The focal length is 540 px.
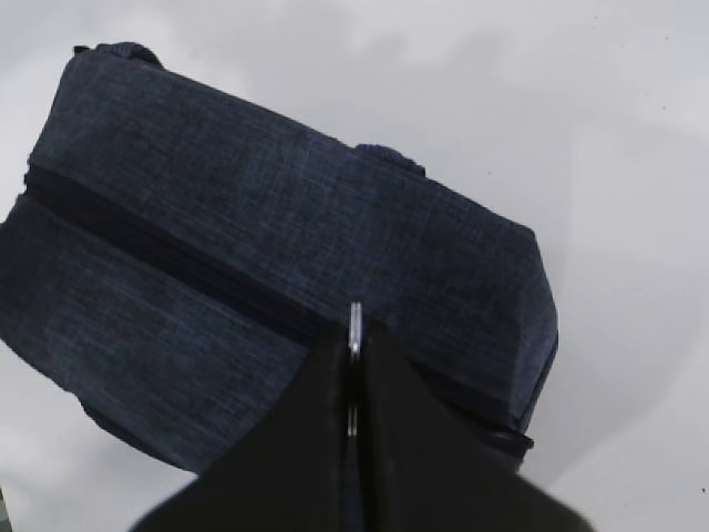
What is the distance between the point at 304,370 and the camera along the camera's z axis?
0.095 meters

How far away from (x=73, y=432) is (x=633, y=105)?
41.3 centimetres

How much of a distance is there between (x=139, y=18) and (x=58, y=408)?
0.327 metres

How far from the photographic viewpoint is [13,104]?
1.550ft

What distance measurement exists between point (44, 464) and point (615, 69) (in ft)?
1.468

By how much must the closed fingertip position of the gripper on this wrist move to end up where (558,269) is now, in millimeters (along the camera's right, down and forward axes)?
(120, -11, 200)

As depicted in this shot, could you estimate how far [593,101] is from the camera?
1.161ft

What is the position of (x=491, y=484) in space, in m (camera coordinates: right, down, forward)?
(0.016, 0.028, 0.064)

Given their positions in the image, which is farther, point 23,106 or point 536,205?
point 23,106

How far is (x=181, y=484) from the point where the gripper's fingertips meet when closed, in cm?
25.7

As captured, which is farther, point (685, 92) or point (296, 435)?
point (685, 92)

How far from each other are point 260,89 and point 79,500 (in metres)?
0.305

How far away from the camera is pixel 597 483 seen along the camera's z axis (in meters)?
0.278

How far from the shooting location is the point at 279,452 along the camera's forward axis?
7.1cm

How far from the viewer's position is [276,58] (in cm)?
42.8

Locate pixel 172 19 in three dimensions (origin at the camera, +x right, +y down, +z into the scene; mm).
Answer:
(-158, -193, 468)

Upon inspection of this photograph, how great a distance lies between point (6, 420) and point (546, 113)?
1.354 ft

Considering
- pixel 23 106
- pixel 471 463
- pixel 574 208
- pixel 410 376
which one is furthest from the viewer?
pixel 23 106

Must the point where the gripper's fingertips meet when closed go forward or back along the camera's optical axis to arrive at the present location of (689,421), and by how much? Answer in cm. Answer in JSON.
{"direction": "forward", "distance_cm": 15.8}

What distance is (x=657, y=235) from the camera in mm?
315

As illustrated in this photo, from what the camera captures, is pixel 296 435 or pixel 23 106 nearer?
pixel 296 435

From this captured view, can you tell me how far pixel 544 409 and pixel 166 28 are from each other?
1.363 feet

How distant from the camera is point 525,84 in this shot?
369 mm

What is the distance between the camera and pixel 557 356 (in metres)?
0.304

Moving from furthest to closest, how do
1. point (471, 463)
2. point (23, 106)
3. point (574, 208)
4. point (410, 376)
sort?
point (23, 106) > point (574, 208) > point (410, 376) > point (471, 463)

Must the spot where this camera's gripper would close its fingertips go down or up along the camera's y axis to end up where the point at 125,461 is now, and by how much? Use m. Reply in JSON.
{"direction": "down", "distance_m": 0.107}

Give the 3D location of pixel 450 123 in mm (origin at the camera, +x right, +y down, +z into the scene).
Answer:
(64, -84, 373)
